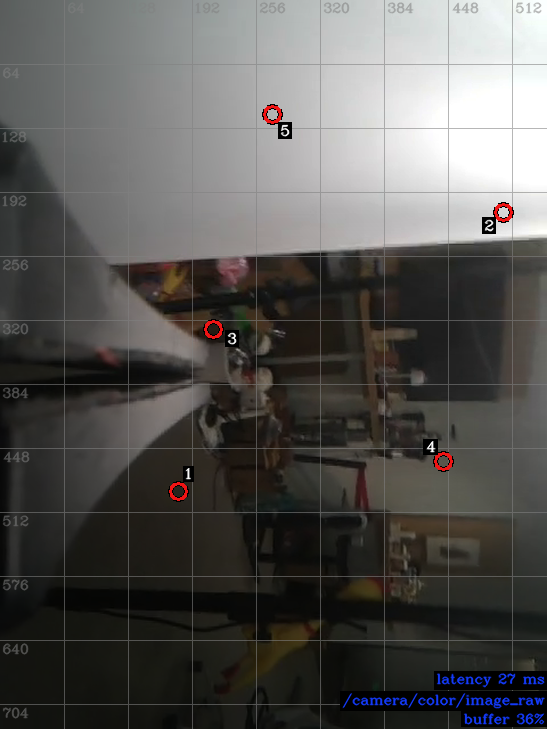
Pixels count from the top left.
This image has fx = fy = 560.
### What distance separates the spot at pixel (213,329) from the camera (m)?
3.31 meters.

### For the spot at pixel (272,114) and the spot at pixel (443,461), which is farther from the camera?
The spot at pixel (443,461).

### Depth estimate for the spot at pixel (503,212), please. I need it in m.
0.62 meters.

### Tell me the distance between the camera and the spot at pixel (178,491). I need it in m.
3.09 meters.

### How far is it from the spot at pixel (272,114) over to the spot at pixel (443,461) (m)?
3.93 meters.

